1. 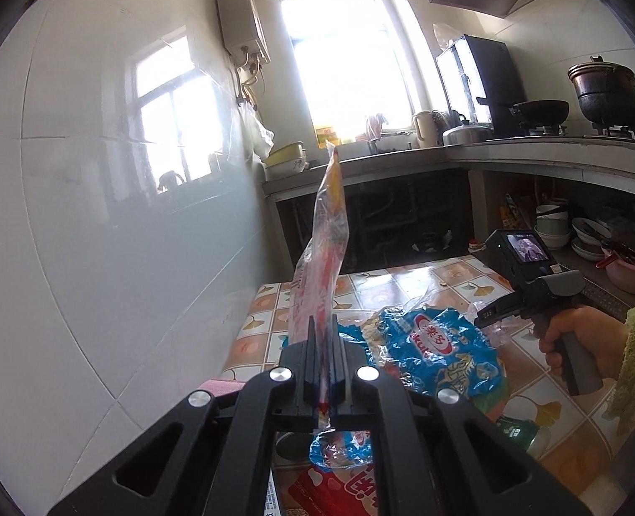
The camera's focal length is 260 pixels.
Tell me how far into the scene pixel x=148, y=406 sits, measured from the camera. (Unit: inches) ~9.0 inches
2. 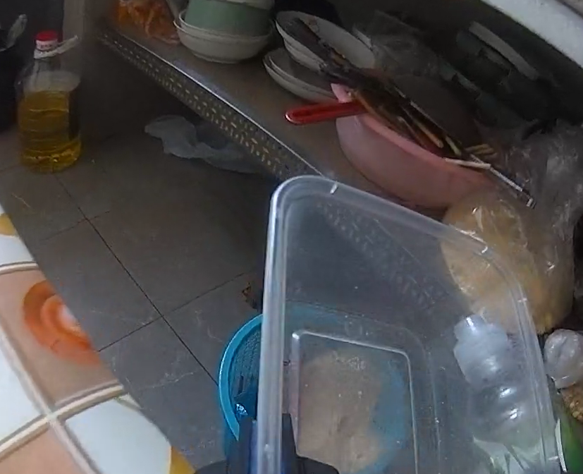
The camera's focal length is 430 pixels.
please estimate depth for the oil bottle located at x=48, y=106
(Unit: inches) ~35.6 inches
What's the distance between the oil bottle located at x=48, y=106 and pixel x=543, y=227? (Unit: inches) ~40.3 inches
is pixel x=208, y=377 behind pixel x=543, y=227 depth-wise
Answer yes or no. Yes
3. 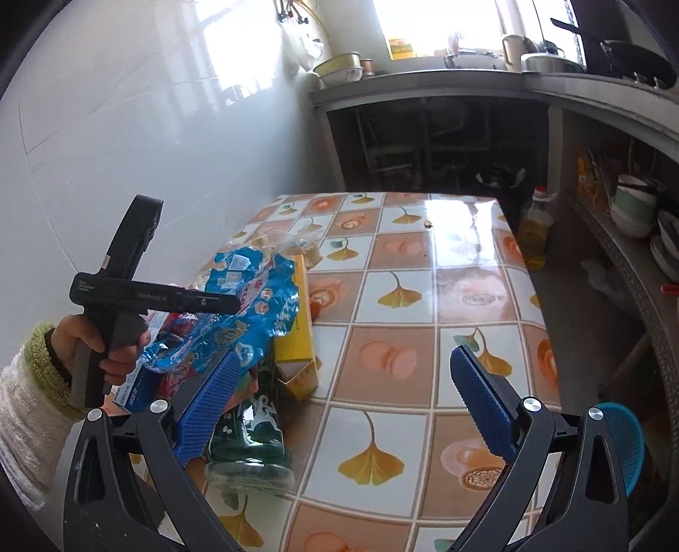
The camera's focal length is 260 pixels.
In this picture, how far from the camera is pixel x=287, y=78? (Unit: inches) ~31.1 inches
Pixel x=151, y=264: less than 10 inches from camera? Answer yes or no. No
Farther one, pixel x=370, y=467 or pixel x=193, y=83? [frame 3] Pixel x=193, y=83
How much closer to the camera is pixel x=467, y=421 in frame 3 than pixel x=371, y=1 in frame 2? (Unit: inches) 23.9 inches
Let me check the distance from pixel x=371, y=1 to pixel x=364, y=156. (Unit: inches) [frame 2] ~17.9 inches
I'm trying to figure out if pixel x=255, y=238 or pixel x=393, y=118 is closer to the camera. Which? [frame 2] Pixel x=393, y=118
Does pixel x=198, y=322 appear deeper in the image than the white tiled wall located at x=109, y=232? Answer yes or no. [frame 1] Yes
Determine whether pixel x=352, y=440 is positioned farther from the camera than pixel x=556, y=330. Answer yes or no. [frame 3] No
